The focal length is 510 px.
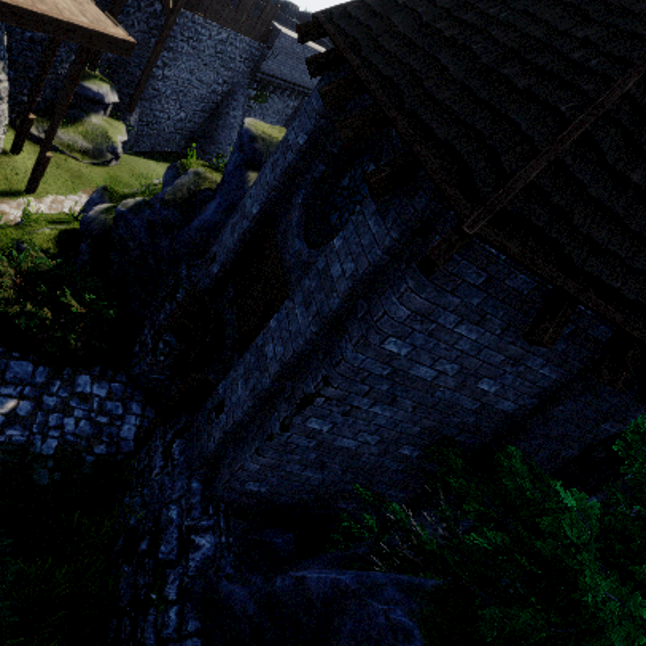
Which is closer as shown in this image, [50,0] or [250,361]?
[250,361]

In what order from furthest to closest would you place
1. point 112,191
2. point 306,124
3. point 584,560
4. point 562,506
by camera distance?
1. point 112,191
2. point 306,124
3. point 584,560
4. point 562,506

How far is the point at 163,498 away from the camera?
7.45m

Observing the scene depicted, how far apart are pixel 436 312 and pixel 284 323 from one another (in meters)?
2.17

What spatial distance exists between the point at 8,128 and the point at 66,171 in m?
2.44

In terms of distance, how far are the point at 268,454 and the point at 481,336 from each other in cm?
303

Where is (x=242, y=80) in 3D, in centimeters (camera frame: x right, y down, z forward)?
(-494, -1499, 3146)

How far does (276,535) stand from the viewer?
22.4 ft

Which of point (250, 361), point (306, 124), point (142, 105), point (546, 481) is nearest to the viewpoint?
point (546, 481)

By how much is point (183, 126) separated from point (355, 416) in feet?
95.0

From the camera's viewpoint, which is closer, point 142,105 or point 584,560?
point 584,560

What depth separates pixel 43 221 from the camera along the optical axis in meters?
12.5

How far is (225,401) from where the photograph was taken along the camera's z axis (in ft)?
24.1

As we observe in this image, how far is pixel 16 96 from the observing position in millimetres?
19102

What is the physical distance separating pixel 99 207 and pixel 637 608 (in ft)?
40.9

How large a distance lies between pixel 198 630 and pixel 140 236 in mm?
8164

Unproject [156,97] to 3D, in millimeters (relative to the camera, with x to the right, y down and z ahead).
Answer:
(-8884, -12058, 27271)

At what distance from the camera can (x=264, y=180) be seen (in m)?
9.23

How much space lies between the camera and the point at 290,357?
247 inches

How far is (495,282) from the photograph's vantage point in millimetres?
5194

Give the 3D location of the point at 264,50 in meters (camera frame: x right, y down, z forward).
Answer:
(-3.47, -16.40, 30.60)

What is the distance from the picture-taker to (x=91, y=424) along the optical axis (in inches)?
370

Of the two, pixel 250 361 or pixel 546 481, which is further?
pixel 250 361
